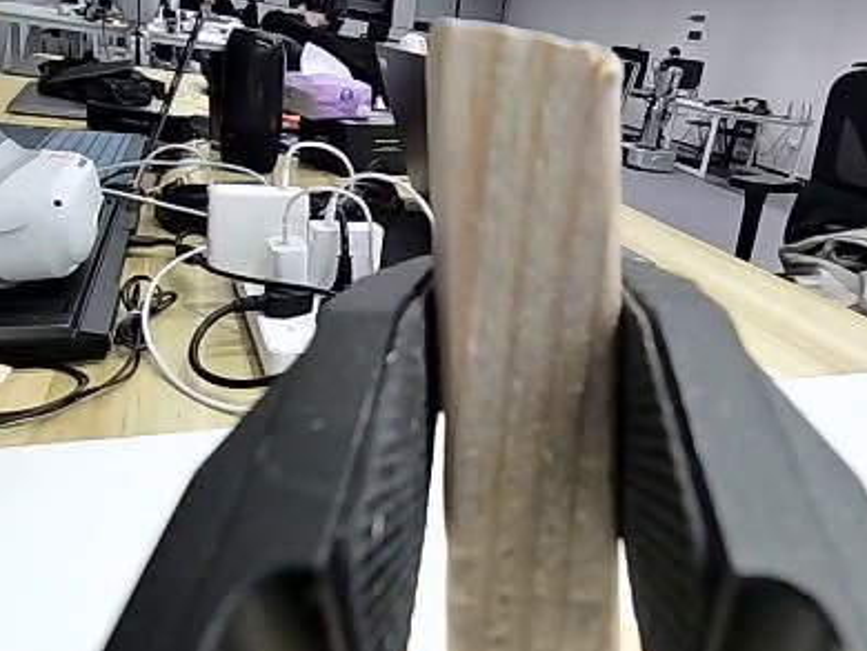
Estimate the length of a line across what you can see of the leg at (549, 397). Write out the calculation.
Real size ≈ 2.1 cm
Edge pixels: (443, 397), (612, 397)
Size in pixels = 612 - 443 = 169 px
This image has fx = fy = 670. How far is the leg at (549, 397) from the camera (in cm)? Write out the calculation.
Depth = focal length · real size / size in pixels = 670 · 2.1 / 169 = 8.3 cm
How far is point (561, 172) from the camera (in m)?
0.079
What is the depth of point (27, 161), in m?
0.477
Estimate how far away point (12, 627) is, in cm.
26.0
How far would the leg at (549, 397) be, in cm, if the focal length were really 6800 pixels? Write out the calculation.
Depth = focal length · real size / size in pixels = 6800 · 2.1 / 169 = 84.5 cm
